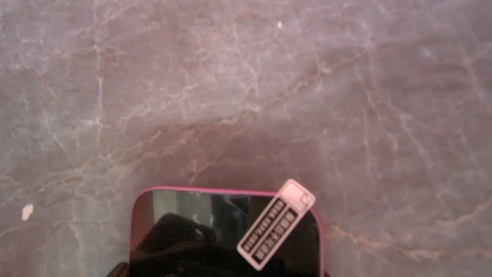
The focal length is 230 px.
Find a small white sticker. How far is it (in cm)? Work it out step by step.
Position in the image: (274, 217)
Opposite edges: (261, 213), (288, 234)
Span in pixels = sqrt((288 - 261)^2 + (234 - 213)^2) = 34 px
Physical span: about 1.1 cm
Depth = focal length * physical span / span in pixels = 230 * 1.1 / 34 = 7.4 cm
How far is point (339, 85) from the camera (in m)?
0.106
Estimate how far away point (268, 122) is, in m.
0.106
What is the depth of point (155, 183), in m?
0.107
